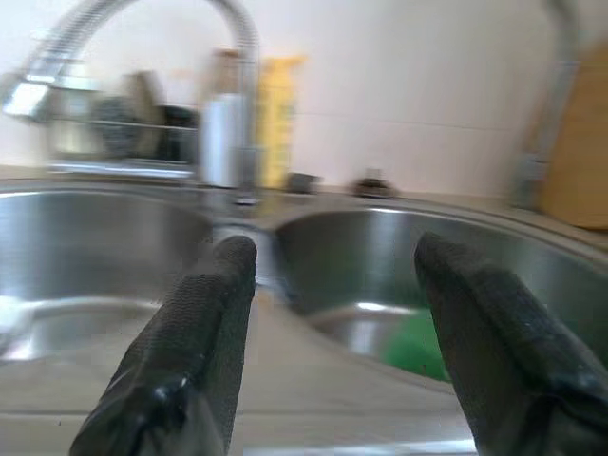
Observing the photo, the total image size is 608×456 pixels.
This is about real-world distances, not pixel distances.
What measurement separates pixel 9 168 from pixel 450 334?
0.68 m

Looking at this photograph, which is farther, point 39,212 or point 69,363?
point 39,212

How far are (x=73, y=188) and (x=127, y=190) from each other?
0.225 feet

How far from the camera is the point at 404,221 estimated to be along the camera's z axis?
0.57 m

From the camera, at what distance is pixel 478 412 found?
0.07 meters

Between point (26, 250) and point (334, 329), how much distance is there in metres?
0.42

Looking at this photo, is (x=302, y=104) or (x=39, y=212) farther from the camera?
(x=302, y=104)

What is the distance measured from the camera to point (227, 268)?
0.252 feet

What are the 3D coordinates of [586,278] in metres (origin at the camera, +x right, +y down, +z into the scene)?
(0.317, 0.062, 0.431)

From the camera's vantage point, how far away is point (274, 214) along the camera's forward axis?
50.4 centimetres

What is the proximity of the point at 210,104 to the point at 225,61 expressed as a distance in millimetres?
63

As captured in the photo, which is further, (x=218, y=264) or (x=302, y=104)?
(x=302, y=104)

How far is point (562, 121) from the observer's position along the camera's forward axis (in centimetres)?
59.4

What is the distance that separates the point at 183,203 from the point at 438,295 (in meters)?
0.47

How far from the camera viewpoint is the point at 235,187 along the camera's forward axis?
0.52m

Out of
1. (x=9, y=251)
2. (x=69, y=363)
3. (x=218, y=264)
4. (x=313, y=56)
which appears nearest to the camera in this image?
(x=218, y=264)

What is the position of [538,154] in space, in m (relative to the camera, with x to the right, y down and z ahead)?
(0.357, -0.106, 0.587)

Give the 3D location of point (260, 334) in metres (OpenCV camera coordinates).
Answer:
(-0.028, 0.071, 0.246)

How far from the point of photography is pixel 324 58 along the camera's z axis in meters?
0.58

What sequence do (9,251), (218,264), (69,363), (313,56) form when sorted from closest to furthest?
(218,264) < (69,363) < (9,251) < (313,56)

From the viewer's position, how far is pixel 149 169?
1.757 ft

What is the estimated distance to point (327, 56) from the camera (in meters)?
0.58

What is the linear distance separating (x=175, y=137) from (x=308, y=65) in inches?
8.84
